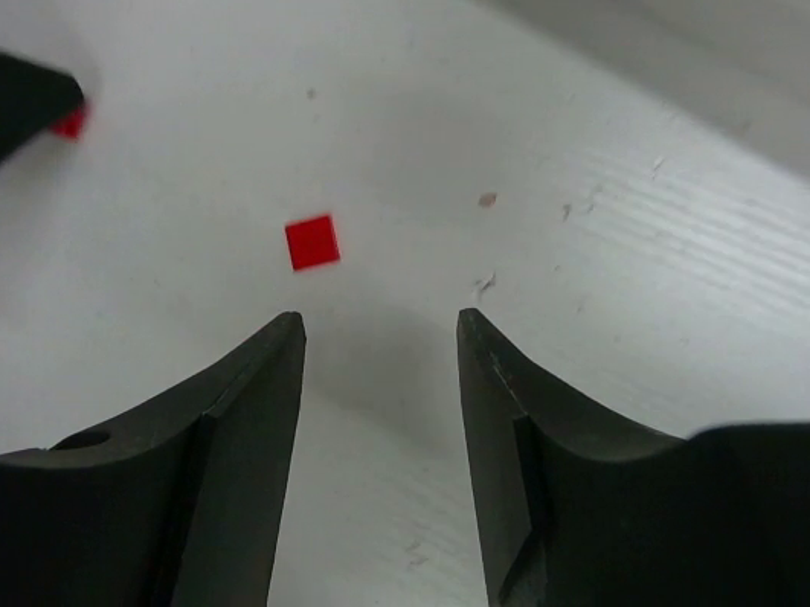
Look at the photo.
- TCP lateral offset to the tiny red brick at [311, 240]: Left by 2.4 centimeters.
- the tiny red brick at [311, 240] forward distance from tips along the gripper's axis: 5.0 centimeters.
